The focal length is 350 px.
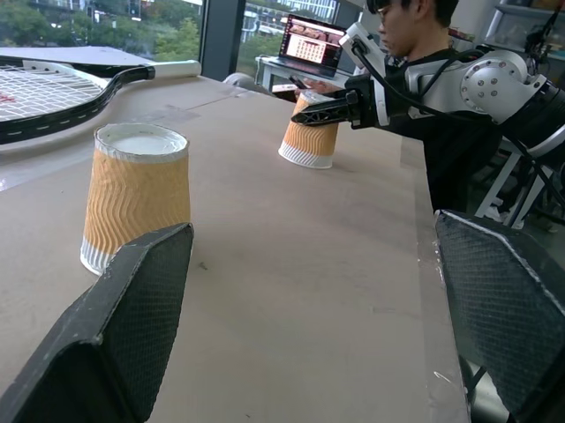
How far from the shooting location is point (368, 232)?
0.337 m

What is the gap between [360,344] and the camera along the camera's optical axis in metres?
0.212

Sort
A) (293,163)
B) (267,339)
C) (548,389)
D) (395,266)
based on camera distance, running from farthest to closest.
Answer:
(293,163) → (395,266) → (267,339) → (548,389)

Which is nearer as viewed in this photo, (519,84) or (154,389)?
(154,389)

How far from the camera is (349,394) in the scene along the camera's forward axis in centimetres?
18.0

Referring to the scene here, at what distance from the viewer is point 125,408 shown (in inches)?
2.47

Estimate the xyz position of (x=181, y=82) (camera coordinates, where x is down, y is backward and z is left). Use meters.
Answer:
(-0.261, -0.688, 0.200)

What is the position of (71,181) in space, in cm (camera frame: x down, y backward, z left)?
(-2.7, -29.8, 18.1)

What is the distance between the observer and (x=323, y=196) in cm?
38.5

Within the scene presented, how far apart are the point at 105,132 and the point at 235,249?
0.120 metres

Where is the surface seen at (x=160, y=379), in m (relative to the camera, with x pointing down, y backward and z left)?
(0.036, -0.075, 0.027)

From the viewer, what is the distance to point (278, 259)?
10.57 inches

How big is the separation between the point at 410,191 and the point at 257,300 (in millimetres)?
303

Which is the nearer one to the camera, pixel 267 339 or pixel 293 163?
pixel 267 339

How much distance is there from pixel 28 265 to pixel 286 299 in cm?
15.9

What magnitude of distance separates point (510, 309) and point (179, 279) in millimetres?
75

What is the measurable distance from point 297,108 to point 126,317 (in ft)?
1.311

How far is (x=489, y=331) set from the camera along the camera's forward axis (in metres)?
0.074

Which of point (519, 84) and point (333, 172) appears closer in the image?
point (519, 84)

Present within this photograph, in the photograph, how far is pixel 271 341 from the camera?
0.198 m

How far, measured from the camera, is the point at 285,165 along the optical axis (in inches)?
17.28

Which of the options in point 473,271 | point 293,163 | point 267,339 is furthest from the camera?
point 293,163

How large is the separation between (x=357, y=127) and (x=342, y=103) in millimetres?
34
